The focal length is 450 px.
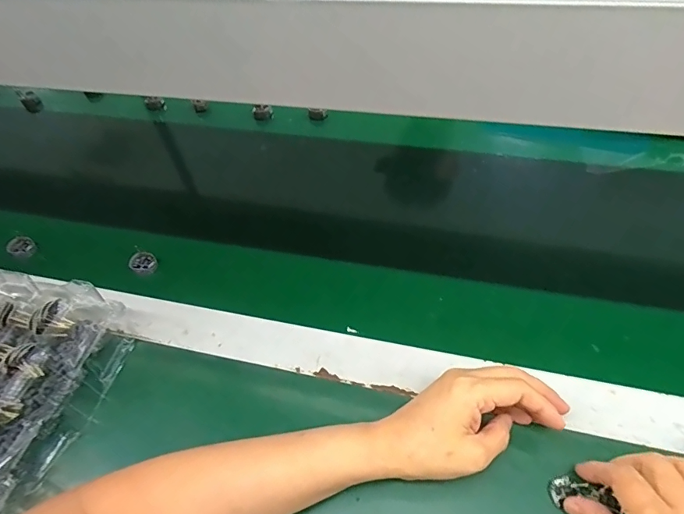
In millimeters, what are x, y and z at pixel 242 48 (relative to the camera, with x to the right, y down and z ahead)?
(-58, -122, 266)

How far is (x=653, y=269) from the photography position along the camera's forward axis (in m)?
0.945

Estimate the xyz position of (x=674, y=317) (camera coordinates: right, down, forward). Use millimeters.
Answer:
(343, 63, 463)

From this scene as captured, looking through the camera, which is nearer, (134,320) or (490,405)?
(490,405)

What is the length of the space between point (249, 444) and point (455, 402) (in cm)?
15.7

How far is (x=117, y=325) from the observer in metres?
0.456

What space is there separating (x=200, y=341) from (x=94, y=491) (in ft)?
0.541

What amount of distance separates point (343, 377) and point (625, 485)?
0.226 metres

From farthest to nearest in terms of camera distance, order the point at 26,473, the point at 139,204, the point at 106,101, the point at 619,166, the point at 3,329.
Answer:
the point at 139,204
the point at 106,101
the point at 619,166
the point at 3,329
the point at 26,473

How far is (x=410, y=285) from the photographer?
0.480 metres

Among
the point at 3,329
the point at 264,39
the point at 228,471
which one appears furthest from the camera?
the point at 3,329

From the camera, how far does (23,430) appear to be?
37.9 centimetres

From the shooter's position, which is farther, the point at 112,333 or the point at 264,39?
the point at 112,333

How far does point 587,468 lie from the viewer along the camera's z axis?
1.077ft

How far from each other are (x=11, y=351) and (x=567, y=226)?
92.1cm

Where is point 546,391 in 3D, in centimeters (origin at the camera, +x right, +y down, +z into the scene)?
(16.3, 10.7, 35.7)

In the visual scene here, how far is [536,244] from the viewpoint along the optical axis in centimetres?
92.4

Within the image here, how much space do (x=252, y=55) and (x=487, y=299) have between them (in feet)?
1.076

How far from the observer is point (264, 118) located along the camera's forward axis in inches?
27.76

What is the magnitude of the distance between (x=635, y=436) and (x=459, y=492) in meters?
0.151

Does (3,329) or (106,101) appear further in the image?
(106,101)

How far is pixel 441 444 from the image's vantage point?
31.6cm

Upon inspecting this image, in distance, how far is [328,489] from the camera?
32.9 cm
